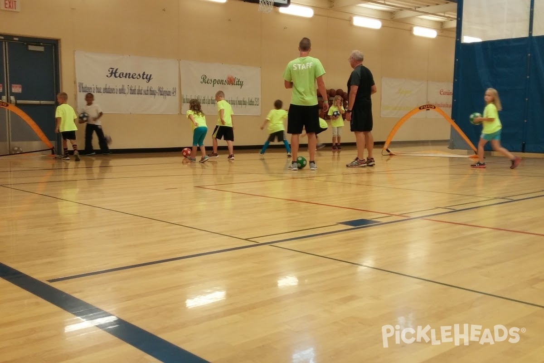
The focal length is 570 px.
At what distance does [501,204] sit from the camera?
16.9 ft

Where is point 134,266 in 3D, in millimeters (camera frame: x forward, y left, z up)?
(2947, 711, -437)

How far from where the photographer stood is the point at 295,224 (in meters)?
4.12

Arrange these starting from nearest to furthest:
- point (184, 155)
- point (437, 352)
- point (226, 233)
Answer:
point (437, 352), point (226, 233), point (184, 155)

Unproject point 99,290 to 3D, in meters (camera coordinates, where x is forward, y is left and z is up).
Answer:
(2.52, 0.76, -0.48)

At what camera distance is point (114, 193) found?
5.83 metres

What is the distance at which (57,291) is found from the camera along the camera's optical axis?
2.49 metres

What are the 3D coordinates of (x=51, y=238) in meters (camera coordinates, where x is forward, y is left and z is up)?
(3.58, 1.39, -0.36)

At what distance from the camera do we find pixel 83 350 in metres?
1.85

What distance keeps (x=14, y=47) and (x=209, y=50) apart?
4683 millimetres

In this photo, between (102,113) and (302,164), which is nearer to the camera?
(302,164)

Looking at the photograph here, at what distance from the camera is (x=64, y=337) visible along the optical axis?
196cm

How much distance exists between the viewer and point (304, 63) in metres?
8.05

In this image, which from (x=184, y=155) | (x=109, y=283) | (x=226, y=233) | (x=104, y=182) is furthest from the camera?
(x=184, y=155)

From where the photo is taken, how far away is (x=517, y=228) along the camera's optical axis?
13.2 ft

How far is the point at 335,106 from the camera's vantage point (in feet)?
48.8

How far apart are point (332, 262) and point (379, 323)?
2.98 ft

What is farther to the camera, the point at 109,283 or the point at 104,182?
the point at 104,182

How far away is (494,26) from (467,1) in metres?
0.90

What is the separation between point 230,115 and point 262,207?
257 inches

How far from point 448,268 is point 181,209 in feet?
8.31

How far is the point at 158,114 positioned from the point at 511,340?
41.5 ft

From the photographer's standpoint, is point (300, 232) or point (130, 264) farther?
point (300, 232)
